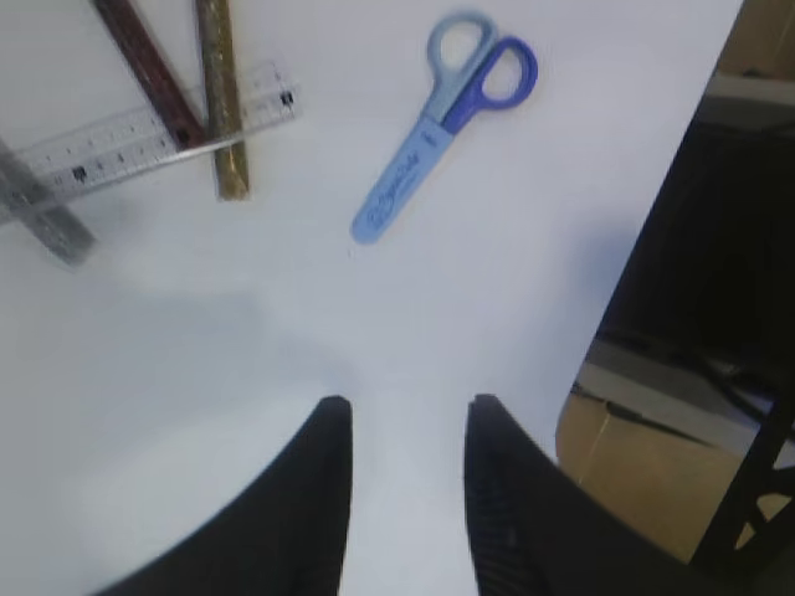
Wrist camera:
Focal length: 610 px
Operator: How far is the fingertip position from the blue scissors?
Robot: 8.3 in
